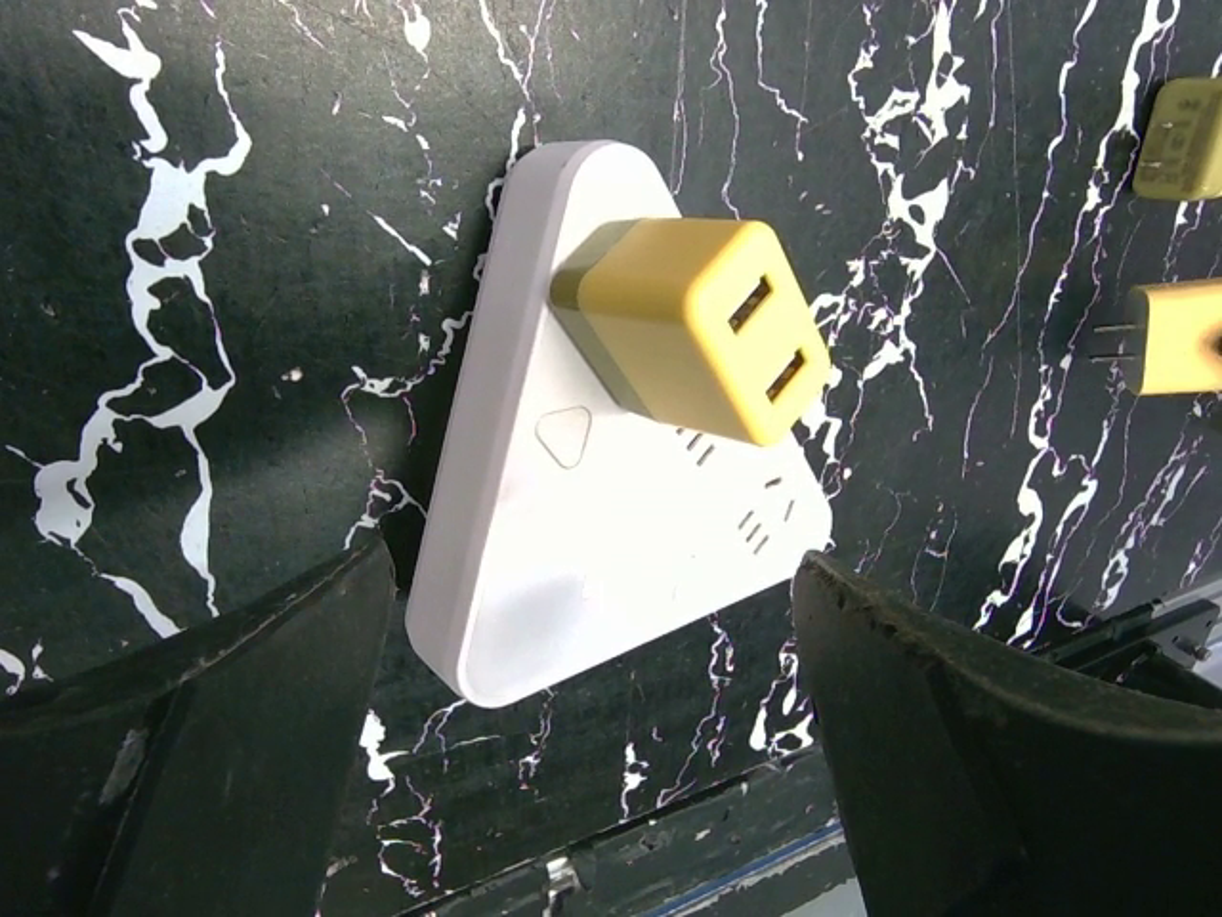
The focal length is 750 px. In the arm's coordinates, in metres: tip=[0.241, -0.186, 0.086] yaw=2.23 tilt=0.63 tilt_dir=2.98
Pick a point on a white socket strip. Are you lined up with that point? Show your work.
White socket strip: at (592, 526)
Spot straight below the gripper: (534, 500)
Error right in the image ≈ 0.015 m
Error up in the image ≈ -0.012 m
Image right, in the arm's axes = (cos(yaw), sin(yaw)) = (cos(2.23), sin(2.23)) = (-0.612, 0.790)
Image up, in the arm's axes = (-sin(yaw), cos(yaw)) = (-0.790, -0.612)
Move = error right × image right + error up × image up = 0.015 × (-0.612, 0.790) + (-0.012) × (-0.790, -0.612) = (0.000, 0.019) m
New position = tip + move = (0.241, -0.186) + (0.000, 0.019) = (0.241, -0.167) m
Distance to move = √(0.000² + 0.019²) = 0.019 m
Lined up (within 0.02 m)? 0.019 < 0.02, so yes
